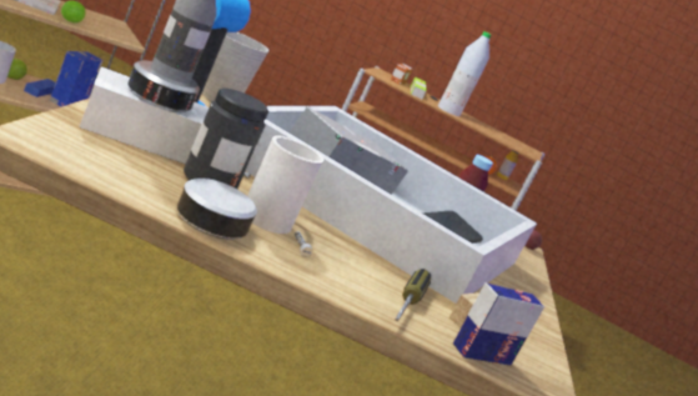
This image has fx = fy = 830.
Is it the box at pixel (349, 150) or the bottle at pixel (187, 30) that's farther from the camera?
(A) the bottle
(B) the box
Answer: B
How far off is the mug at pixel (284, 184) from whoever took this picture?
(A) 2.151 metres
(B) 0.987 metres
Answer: B
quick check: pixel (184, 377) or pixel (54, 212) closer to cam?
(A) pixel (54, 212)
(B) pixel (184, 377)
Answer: B
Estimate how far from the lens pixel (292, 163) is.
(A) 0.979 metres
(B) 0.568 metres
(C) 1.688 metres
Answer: A
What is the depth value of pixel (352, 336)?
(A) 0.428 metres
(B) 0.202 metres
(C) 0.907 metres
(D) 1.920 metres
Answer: C
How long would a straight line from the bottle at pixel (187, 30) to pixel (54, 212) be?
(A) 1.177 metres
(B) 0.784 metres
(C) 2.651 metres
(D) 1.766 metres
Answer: D
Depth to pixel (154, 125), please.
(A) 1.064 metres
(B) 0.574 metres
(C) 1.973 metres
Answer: A
